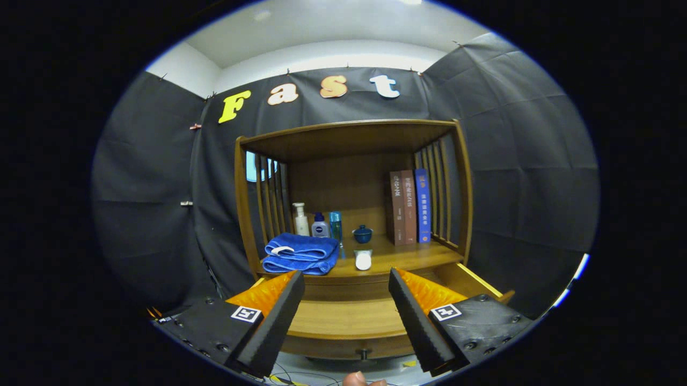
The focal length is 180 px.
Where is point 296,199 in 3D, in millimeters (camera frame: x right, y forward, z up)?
(-212, 703, 4)

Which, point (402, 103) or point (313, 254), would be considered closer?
point (313, 254)

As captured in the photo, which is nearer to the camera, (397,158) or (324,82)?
(397,158)

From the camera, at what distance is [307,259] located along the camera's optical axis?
380 mm

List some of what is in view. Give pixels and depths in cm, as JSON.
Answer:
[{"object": "bench", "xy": [418, 256], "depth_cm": 42.5}, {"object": "wooden cabinet", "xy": [244, 203], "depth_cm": 37.6}, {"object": "white pump bottle", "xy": [300, 219], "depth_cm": 57.8}, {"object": "folded blue towel", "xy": [301, 253], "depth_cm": 40.5}, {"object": "dark blue bottle", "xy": [320, 226], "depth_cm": 59.9}, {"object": "small blue cup", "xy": [363, 234], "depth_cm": 58.5}]

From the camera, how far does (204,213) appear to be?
3.151 feet

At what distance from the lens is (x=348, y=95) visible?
1059mm

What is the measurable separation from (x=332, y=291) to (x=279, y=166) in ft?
1.730

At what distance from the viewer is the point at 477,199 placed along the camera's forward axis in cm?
80.0

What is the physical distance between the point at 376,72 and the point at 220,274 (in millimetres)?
2258

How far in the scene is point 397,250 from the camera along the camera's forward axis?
50.2 centimetres

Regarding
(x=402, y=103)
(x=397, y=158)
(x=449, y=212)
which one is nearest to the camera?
(x=449, y=212)

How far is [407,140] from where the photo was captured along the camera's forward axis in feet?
1.570

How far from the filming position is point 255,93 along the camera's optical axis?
3.388ft

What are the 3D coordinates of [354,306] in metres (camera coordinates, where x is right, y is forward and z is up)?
(0.016, 0.350, -0.296)

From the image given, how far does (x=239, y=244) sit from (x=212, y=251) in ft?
0.888

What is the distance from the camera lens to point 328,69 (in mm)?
1084

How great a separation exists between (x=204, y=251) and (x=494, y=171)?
1.931m
